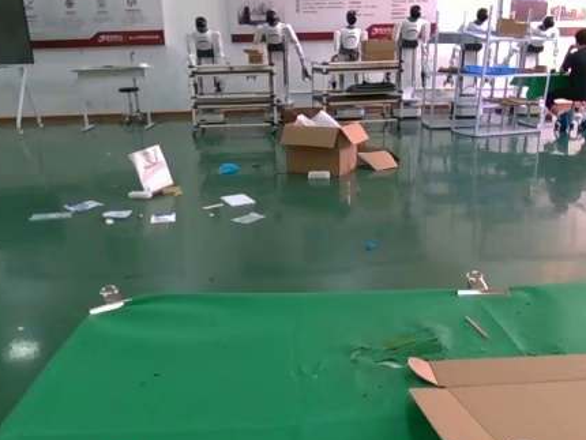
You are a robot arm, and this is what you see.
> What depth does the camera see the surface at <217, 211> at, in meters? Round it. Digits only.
3.52
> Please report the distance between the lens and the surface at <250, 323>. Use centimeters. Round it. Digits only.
74
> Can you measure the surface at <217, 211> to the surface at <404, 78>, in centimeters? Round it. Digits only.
313
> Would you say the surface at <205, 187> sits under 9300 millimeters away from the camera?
Yes
